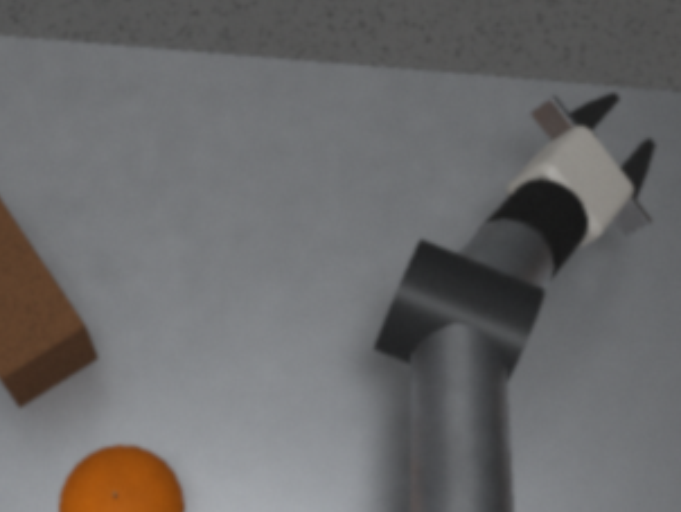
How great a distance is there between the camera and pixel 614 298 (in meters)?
0.890

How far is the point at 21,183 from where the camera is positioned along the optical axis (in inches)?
35.05

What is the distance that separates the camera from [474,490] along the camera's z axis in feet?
1.899

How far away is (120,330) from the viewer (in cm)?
85.1

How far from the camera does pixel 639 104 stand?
3.134 feet

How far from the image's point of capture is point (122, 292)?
863 mm

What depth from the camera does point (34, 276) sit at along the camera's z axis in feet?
2.572
